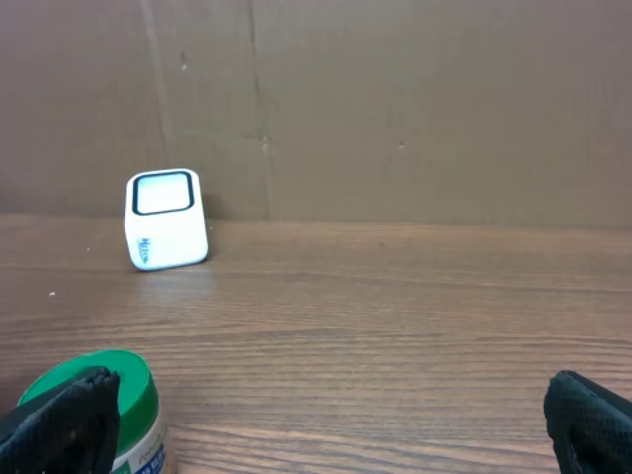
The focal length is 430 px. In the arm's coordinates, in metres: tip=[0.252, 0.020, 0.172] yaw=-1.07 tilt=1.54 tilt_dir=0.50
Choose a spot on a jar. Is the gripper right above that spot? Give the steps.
Jar: at (142, 453)
Where the gripper would land: below the image
Offset right in the image ≈ -0.111 m
Offset up in the image ≈ 0.085 m
Image right, in the arm's axes = (cos(yaw), sin(yaw)) = (cos(-1.07), sin(-1.07)) = (0.480, -0.877)
Image up, in the arm's axes = (-sin(yaw), cos(yaw)) = (0.877, 0.480)
Move = offset right × image right + offset up × image up = -0.111 × (0.480, -0.877) + 0.085 × (0.877, 0.480) = (0.021, 0.138) m
Goal = tip + move = (0.252, 0.020) + (0.021, 0.138) = (0.273, 0.158) m
Length of the move = √(0.021² + 0.138²) = 0.140 m
Lined up (within 0.02 m)? 0.140 ≥ 0.02, so no
